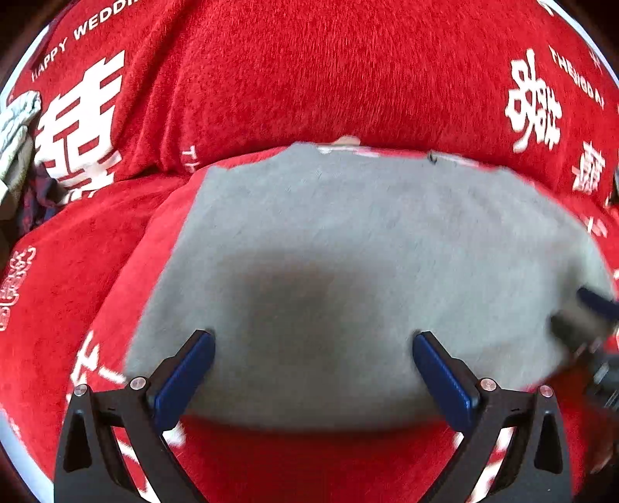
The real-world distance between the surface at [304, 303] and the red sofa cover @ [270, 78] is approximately 27.3 centimeters.
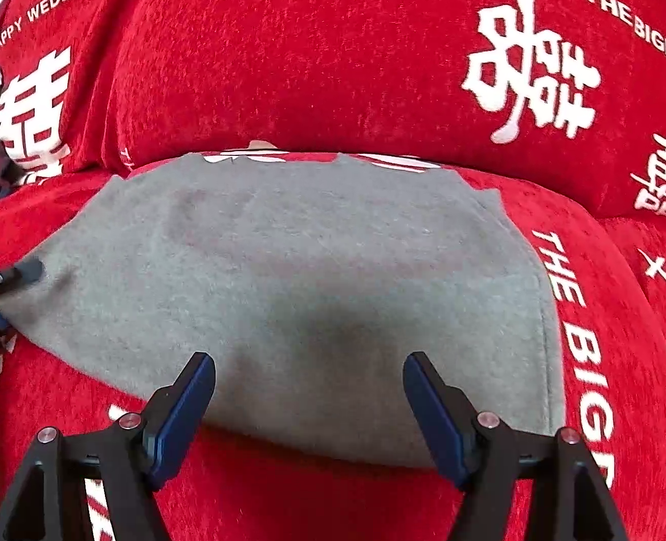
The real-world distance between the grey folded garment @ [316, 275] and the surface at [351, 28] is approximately 26.7 centimeters.
